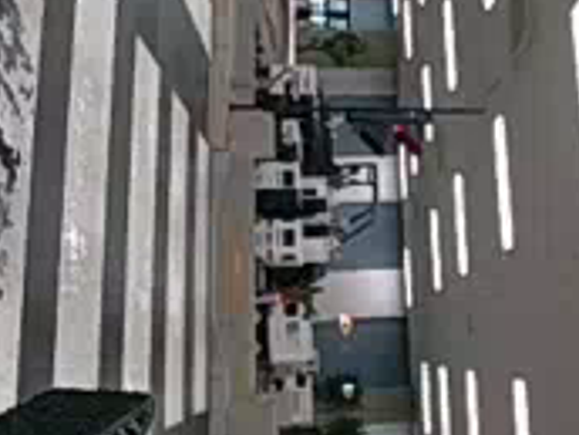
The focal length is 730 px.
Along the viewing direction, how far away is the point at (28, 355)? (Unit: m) 2.84
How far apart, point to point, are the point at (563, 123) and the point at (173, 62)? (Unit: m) 2.76
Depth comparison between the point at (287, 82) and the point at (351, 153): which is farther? point at (351, 153)
